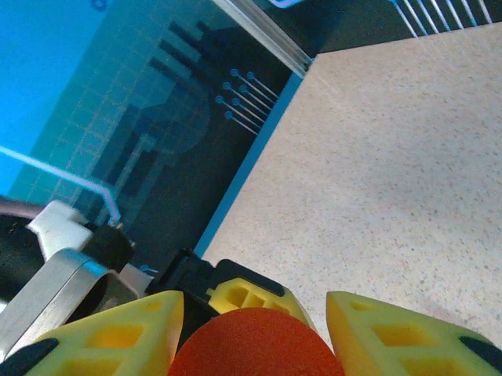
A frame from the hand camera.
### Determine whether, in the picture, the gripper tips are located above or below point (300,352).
above

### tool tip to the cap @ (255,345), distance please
0.015 m

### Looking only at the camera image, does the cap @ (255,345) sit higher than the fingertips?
no

